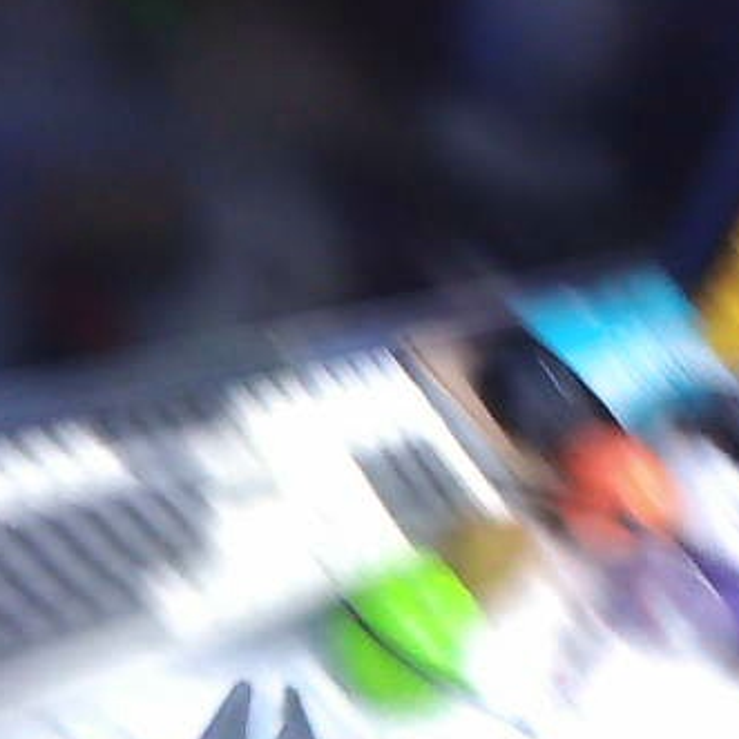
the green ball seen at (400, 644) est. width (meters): 0.081
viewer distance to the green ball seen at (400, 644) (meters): 0.514
